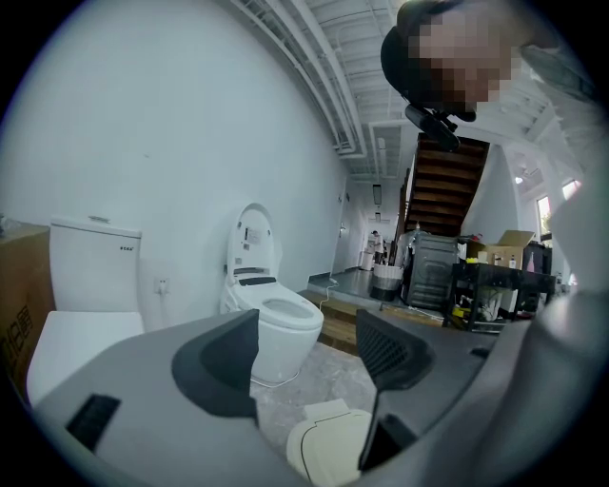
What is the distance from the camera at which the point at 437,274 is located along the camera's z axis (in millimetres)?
1259

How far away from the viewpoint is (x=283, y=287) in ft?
3.24

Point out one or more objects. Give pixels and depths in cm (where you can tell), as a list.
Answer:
- wooden step [334,328]: 119.0 cm
- bin [328,442]

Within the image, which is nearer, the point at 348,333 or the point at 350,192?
the point at 348,333

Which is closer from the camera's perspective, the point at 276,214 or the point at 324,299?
the point at 276,214

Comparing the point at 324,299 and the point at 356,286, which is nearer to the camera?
the point at 324,299

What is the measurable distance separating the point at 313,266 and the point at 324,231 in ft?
1.92

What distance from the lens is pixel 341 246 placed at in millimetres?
3091

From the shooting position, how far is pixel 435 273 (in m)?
1.27

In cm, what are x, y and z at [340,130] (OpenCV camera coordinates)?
(53.5, -181.9, 189.9)

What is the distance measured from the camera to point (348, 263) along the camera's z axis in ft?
13.28

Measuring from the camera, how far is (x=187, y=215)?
61.9cm

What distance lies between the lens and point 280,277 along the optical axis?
1.40m

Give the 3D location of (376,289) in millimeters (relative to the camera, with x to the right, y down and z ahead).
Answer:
(844, 542, 1596)

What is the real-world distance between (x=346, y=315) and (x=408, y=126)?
2567 mm

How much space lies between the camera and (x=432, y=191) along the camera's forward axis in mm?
2129

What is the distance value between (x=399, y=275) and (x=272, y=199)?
5.254ft

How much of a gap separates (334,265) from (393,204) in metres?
3.01
